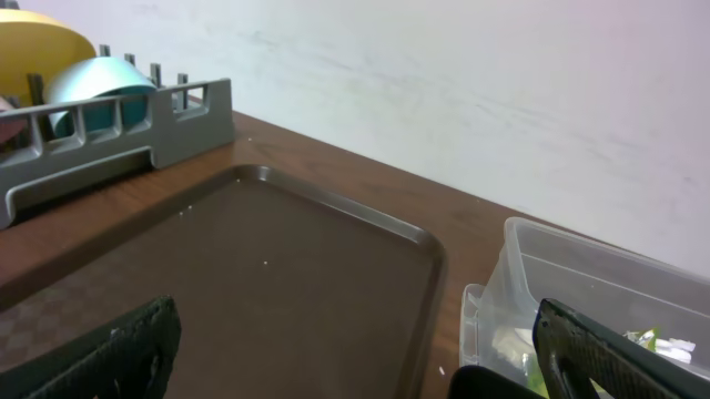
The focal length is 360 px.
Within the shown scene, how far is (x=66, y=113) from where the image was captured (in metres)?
0.343

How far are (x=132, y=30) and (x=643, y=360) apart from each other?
0.878 m

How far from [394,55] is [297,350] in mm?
454

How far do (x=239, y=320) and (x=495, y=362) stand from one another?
204mm

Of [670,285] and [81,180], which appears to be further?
[81,180]

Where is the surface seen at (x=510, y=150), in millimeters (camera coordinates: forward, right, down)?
(555, 246, -74)

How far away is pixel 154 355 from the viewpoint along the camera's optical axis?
0.084 metres

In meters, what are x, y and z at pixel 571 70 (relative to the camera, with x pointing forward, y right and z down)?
(0.488, 0.301, -0.174)

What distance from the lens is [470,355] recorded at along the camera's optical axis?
30.9 centimetres

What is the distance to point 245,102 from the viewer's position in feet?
2.230

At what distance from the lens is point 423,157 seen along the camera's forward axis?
608mm

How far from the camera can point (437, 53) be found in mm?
537

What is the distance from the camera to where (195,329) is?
27.2 centimetres

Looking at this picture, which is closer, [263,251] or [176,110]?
[263,251]

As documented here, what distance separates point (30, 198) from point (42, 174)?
2.6 cm

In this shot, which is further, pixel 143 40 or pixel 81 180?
pixel 143 40

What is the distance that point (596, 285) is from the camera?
33.3 cm
